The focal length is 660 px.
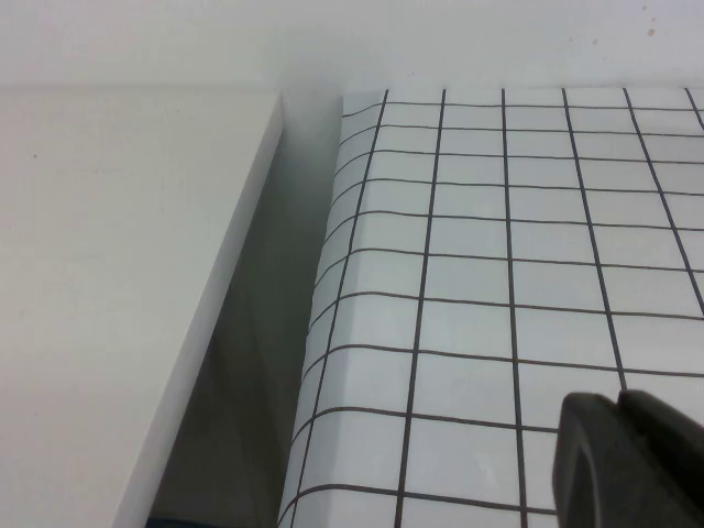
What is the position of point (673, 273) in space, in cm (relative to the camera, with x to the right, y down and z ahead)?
(18.2, 0.1, 37.5)

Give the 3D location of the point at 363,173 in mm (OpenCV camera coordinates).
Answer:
(11, -71, 478)

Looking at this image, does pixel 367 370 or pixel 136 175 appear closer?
pixel 367 370

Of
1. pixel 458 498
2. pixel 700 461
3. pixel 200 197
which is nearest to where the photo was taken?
pixel 700 461

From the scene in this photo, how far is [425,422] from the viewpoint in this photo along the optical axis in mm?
304

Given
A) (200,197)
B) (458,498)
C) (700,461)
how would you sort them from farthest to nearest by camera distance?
(200,197)
(458,498)
(700,461)

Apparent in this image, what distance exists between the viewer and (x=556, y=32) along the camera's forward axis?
546mm

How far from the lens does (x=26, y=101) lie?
1.951 ft

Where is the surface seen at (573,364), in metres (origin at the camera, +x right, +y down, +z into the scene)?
(0.110, 0.045, 0.326)

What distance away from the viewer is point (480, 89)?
0.568 meters

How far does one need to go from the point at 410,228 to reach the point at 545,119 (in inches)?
7.06

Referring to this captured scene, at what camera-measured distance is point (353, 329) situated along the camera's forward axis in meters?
0.353

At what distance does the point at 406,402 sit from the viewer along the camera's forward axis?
313 mm

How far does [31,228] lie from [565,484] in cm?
42.0

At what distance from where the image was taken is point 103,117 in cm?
56.6

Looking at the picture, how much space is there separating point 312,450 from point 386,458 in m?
0.034

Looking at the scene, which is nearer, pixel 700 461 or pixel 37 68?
pixel 700 461

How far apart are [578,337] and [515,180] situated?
5.94 inches

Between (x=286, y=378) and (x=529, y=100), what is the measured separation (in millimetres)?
440

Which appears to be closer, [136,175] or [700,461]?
[700,461]

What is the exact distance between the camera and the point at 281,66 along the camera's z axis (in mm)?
578

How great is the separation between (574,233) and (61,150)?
1.273ft

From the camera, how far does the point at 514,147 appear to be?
0.491 meters
